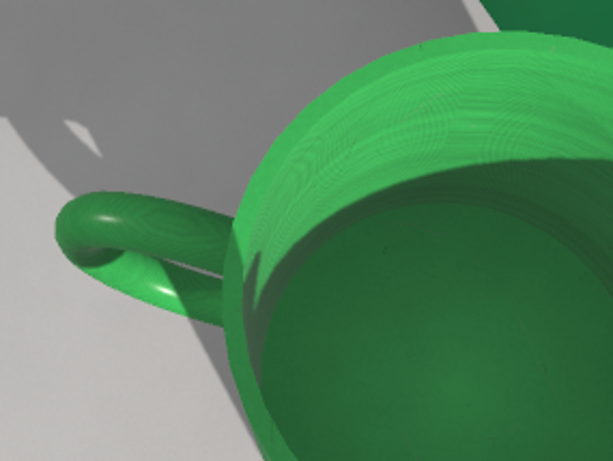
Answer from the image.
From the camera, how far is the mug at (504, 313)? Tell me briefly.

Somewhere near 0.221 m.

How far does pixel (485, 67) lie from the point of view of this shot? Tell me briefly.

0.167 m, roughly.

For this image, determine the depth of pixel (48, 317). Tell me briefly.

Roughly 0.224 m from the viewpoint.

Compute the depth of pixel (282, 123) in camera coordinates. Tell me briefly.

Roughly 0.239 m.

Depth estimate for pixel (386, 59), please. Tell me briefly.

Roughly 0.160 m.

